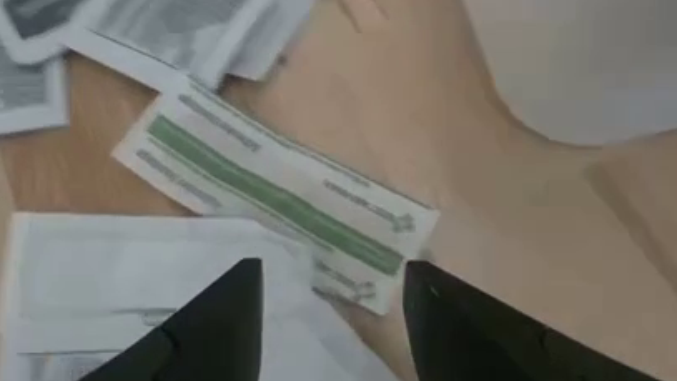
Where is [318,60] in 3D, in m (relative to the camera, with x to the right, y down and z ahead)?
(-0.006, -0.039, 0.165)

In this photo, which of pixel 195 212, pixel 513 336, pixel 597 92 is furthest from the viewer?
pixel 195 212

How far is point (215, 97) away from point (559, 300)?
0.110 meters

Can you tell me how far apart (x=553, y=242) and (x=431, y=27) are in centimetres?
7.2

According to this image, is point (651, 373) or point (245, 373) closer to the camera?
point (245, 373)

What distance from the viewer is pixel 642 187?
0.504 ft

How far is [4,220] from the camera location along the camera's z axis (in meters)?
0.149

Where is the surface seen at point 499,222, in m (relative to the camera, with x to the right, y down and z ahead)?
(0.043, 0.008, 0.150)

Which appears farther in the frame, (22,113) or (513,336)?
(22,113)

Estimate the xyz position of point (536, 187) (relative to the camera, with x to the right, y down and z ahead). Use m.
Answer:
(0.053, -0.001, 0.154)

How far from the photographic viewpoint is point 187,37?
168 millimetres

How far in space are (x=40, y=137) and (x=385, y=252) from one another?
0.107 meters

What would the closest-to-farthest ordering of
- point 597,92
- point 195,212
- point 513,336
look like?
point 513,336 < point 597,92 < point 195,212

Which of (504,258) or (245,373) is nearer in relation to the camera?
(245,373)

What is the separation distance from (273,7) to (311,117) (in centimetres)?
4.0

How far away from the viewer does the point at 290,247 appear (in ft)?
0.485

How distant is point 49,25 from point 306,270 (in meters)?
0.115

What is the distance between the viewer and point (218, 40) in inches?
6.58

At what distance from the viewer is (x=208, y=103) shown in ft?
0.527

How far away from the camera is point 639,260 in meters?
0.148

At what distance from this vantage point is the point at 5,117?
15.9cm

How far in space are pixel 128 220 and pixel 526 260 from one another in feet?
0.355

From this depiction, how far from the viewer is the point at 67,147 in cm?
15.6
